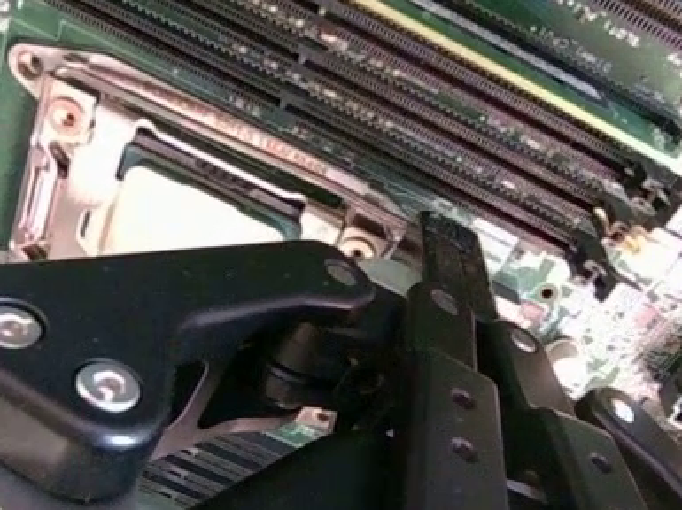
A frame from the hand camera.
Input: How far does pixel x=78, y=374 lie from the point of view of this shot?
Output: about 0.074 m
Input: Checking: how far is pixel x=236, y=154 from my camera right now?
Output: about 0.158 m
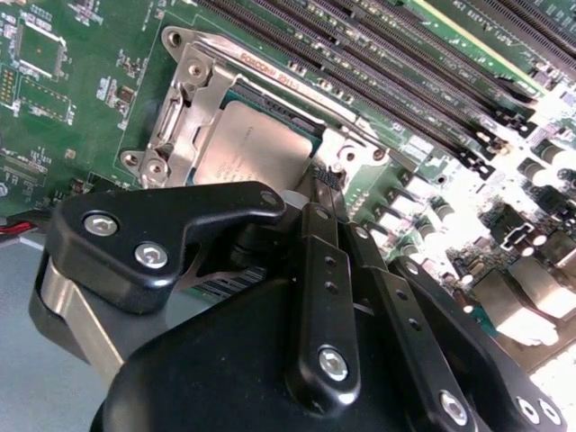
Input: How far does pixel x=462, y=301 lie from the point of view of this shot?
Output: about 0.186 m
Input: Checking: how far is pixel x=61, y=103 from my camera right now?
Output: about 0.148 m
